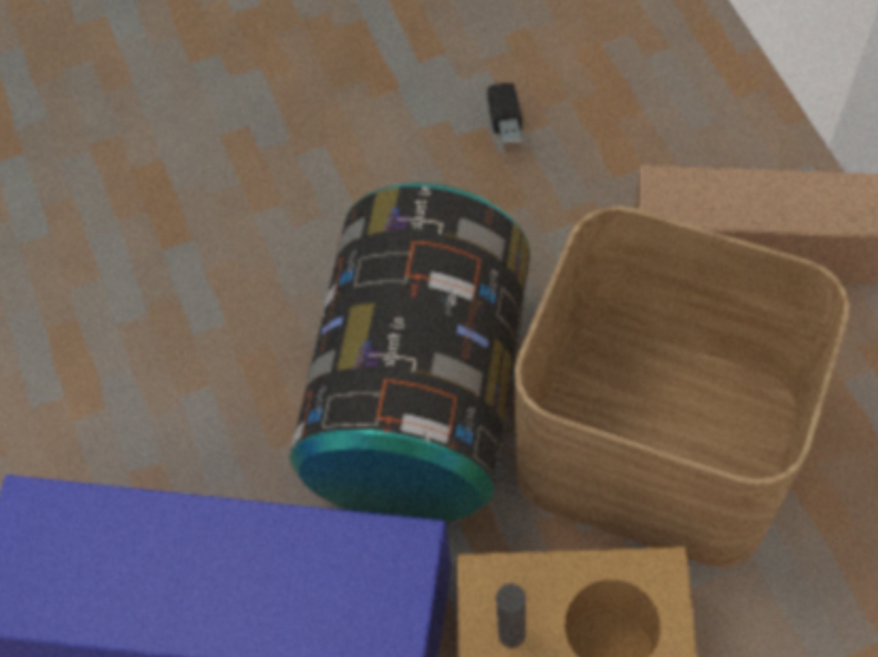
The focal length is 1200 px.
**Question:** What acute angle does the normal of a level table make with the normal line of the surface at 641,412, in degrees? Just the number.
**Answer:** 0

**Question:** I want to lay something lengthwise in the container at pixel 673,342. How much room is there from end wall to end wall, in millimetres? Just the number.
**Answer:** 97

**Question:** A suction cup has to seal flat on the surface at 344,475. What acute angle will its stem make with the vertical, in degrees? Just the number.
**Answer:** 90

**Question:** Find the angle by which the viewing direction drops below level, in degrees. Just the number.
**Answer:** 59

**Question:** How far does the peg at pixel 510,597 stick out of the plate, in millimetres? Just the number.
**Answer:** 41

